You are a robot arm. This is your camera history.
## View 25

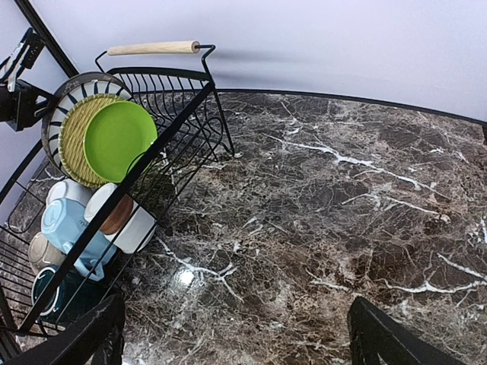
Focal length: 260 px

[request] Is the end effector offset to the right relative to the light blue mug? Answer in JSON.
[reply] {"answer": true}
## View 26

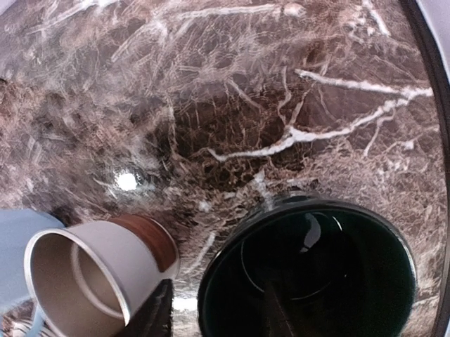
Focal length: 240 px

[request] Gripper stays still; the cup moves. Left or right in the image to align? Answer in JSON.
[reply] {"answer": "right"}
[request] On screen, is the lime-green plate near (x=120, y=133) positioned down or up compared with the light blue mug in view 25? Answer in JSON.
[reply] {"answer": "up"}
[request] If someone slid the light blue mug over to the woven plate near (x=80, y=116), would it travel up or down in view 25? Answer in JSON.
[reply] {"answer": "up"}
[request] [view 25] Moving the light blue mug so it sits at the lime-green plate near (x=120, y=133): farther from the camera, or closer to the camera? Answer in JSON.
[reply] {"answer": "farther"}
